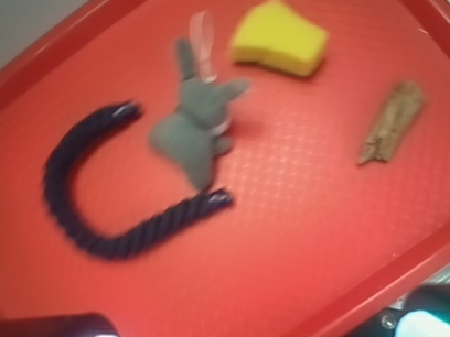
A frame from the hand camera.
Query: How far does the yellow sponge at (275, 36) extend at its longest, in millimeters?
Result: Roughly 59 millimeters
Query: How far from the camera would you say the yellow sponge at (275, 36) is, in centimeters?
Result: Roughly 23.4 centimeters
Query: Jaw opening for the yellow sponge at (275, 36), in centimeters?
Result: Roughly 4.1 centimeters
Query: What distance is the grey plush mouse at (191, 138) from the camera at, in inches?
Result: Roughly 9.0 inches
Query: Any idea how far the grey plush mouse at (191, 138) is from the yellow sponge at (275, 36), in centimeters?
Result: Roughly 8.6 centimeters
